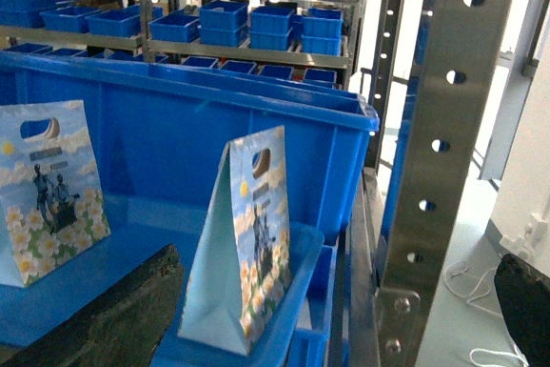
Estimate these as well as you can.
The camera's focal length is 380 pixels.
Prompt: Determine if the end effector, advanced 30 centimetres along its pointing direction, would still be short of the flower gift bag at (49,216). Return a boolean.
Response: false

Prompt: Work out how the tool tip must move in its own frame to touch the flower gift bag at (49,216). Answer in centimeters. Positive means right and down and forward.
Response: -25.9, 15.0, 21.1

